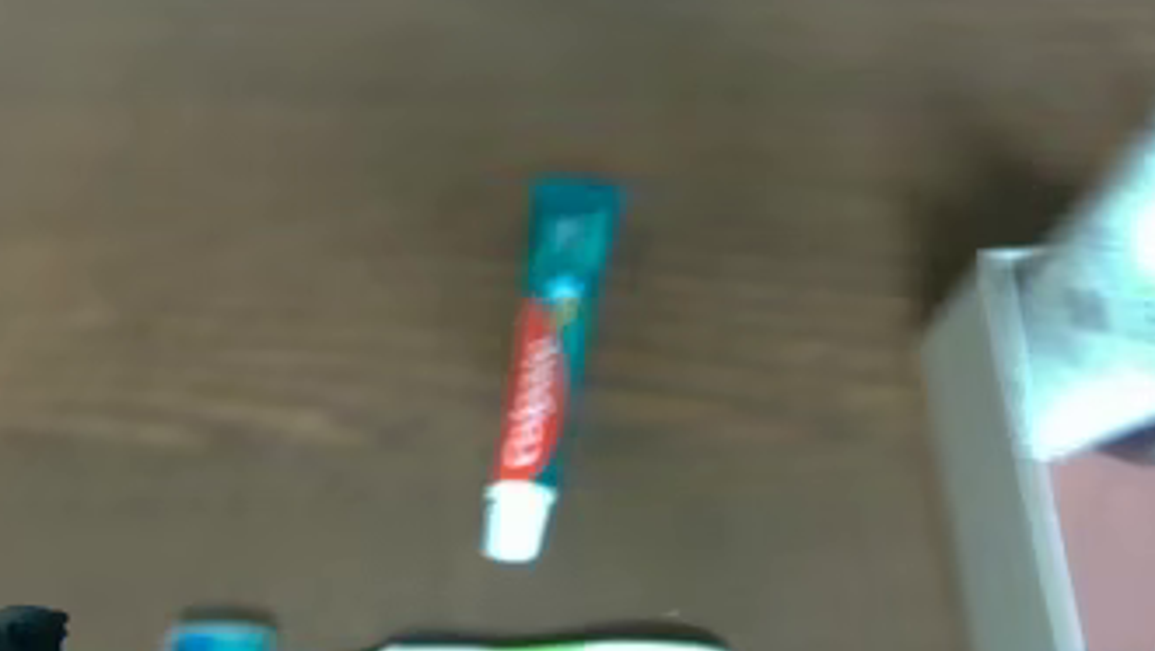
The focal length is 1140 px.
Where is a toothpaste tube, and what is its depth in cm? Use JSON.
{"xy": [572, 201], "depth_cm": 44.3}
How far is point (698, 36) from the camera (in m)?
0.478
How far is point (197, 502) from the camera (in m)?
0.407
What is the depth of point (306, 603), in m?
0.394
